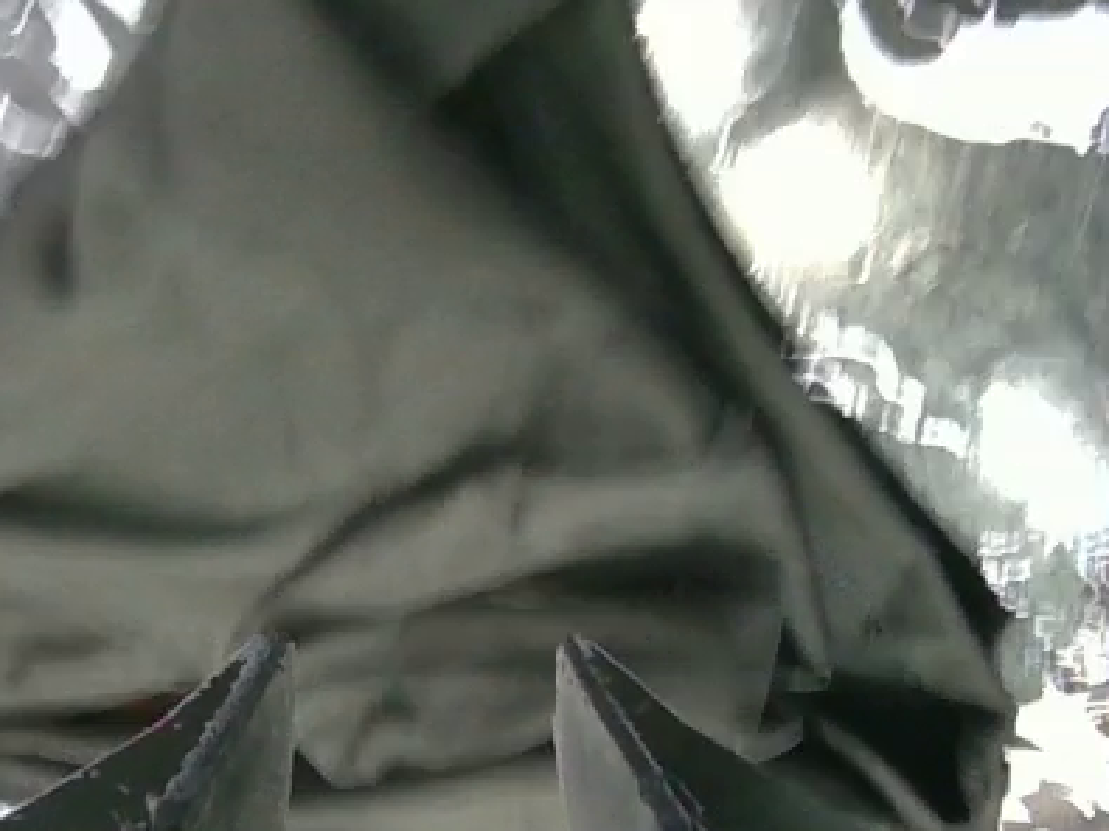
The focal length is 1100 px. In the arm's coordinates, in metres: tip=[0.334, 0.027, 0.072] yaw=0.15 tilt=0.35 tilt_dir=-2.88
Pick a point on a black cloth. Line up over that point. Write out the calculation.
Black cloth: at (369, 352)
Where the gripper would land: (537, 378)
Gap right in the picture ~ -0.029 m
Gap up in the picture ~ -0.001 m
Picture right, in the arm's axes = (cos(yaw), sin(yaw)) = (cos(0.15), sin(0.15)) = (0.989, 0.149)
Picture up, in the arm's axes = (-sin(yaw), cos(yaw)) = (-0.149, 0.989)
Move = gap right * picture right + gap up * picture up = -0.029 * (0.989, 0.149) + (-0.001) * (-0.149, 0.989) = (-0.029, -0.005) m
New position = tip + move = (0.334, 0.027) + (-0.029, -0.005) = (0.305, 0.022) m
Distance to move = sqrt((-0.029)**2 + (-0.005)**2) = 0.029 m
Lined up to begin with (within 0.02 m)? 0.029 >= 0.02, so no
